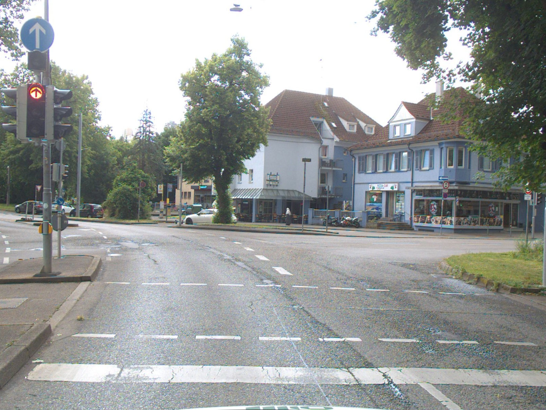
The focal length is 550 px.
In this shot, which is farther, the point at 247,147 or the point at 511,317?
the point at 247,147

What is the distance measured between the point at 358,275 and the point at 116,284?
5422 millimetres

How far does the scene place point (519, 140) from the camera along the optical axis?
14.4 metres

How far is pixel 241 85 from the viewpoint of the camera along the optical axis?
1408 inches

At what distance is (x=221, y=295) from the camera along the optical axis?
9141mm

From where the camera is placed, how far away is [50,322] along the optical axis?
265 inches

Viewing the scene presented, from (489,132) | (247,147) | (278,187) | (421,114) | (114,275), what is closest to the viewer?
(114,275)

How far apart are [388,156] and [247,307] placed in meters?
44.7

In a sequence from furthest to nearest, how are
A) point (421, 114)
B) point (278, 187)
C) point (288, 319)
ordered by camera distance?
point (278, 187), point (421, 114), point (288, 319)

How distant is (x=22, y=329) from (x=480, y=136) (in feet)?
42.0

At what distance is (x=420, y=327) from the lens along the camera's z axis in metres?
7.22

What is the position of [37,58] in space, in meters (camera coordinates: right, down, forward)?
(-4.04, -2.40, 9.35)

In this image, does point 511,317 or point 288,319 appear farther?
point 511,317

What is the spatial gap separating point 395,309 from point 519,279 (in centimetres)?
404

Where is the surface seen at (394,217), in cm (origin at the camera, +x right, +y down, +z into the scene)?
(1097, 105, 4986)

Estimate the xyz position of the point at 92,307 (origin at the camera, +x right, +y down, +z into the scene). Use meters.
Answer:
(-2.52, 1.36, 7.65)

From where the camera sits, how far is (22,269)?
37.6ft

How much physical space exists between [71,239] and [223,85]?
1758cm

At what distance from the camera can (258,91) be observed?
3665cm

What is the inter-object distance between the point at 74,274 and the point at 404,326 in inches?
247

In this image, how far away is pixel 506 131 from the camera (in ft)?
48.4

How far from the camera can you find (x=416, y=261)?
56.9 ft

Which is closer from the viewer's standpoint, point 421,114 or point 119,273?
point 119,273
